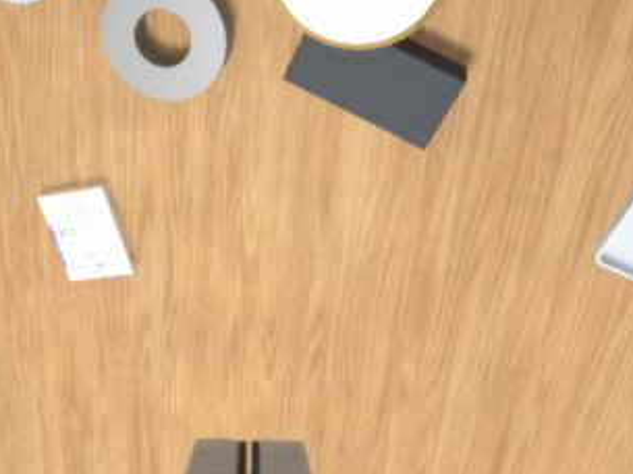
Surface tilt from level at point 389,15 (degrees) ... 0°
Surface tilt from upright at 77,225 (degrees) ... 90°
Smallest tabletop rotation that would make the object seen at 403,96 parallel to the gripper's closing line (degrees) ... 23°
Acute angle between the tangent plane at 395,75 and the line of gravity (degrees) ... 90°
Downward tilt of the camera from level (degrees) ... 59°
